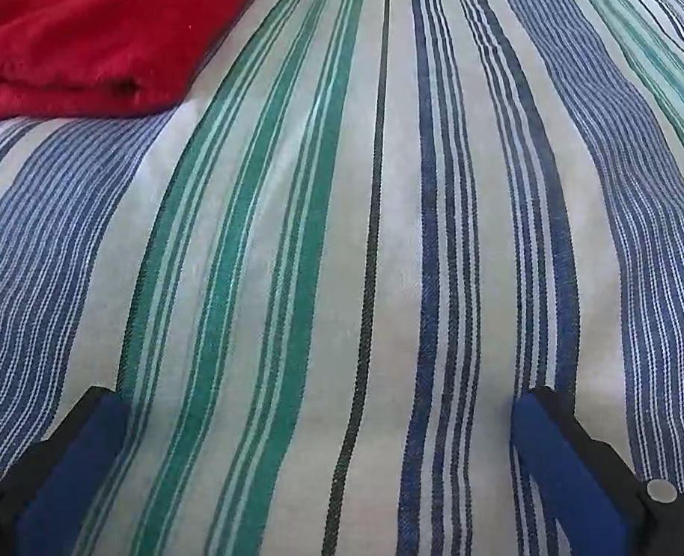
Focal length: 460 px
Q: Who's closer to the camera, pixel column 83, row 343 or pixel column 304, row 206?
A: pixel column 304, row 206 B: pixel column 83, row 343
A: B
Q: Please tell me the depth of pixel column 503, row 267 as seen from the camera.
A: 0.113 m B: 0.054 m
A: A
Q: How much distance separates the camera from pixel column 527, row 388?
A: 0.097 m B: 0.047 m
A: A
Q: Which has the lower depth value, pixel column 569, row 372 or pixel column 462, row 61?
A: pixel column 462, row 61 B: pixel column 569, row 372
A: B
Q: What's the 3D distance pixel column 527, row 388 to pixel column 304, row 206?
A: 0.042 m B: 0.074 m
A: B
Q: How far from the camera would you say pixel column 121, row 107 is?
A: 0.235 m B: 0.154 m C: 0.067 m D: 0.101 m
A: B
